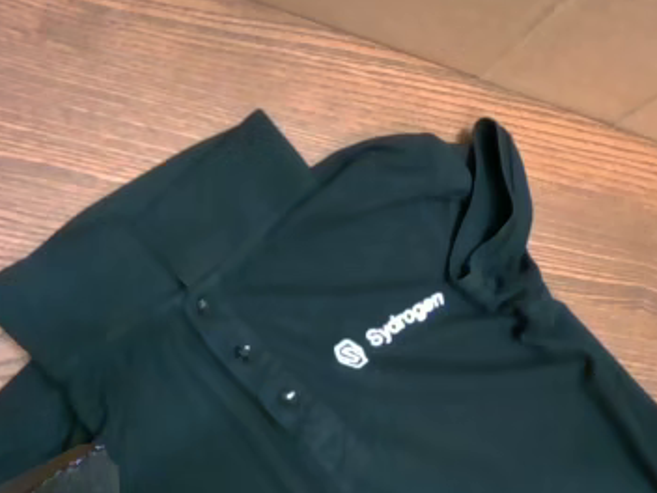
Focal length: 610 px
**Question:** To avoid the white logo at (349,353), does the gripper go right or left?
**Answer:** right

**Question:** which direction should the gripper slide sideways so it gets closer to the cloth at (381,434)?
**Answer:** left

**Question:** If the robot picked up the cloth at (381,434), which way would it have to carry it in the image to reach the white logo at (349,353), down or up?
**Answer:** up

